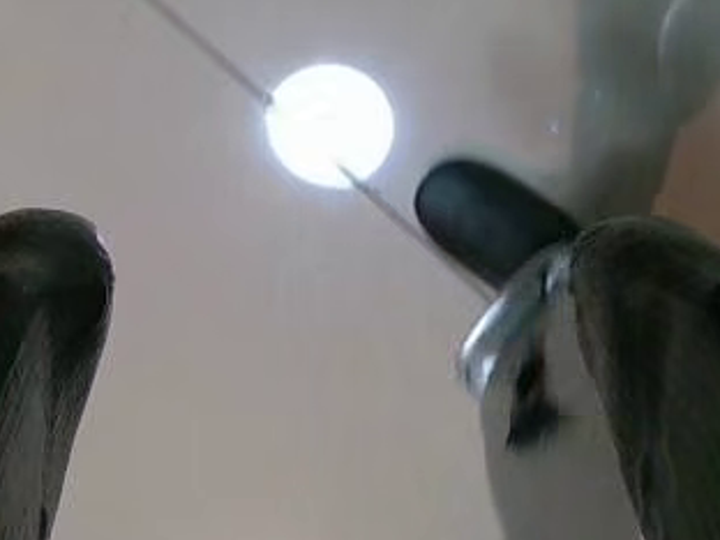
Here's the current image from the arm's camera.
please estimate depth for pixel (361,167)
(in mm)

Looks like 654mm.

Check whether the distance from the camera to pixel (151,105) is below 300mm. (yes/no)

no

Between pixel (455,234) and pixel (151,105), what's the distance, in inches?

approx 9.4in

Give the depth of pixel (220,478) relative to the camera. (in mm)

Estimated at 720mm.

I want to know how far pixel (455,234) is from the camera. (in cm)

About 62.9cm.

